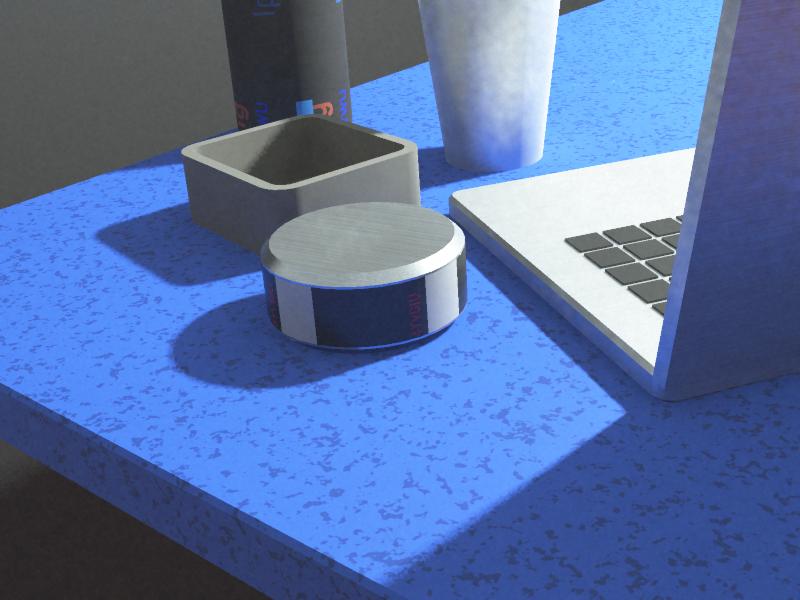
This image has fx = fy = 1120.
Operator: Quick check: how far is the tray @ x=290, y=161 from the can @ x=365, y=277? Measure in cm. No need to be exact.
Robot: Approx. 21 centimetres.
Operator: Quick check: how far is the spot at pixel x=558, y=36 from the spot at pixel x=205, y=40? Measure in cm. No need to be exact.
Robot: Approx. 35 centimetres.
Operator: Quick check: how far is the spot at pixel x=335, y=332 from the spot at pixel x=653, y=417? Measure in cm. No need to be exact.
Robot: Approx. 13 centimetres.
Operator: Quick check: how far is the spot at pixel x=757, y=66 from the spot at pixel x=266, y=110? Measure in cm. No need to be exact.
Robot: Approx. 41 centimetres.
